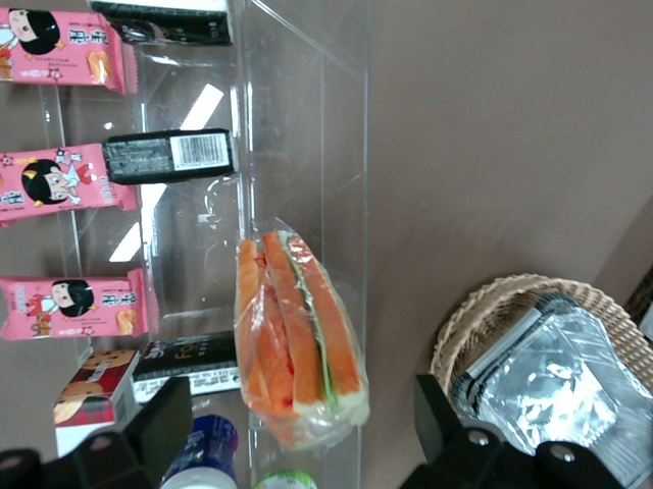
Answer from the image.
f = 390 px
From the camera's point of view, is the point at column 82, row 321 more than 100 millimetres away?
Yes
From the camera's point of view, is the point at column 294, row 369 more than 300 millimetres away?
No
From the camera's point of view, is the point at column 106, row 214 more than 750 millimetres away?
No
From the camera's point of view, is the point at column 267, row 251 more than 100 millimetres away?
Yes
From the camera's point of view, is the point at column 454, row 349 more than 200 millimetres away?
Yes
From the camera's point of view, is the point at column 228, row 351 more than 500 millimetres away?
No
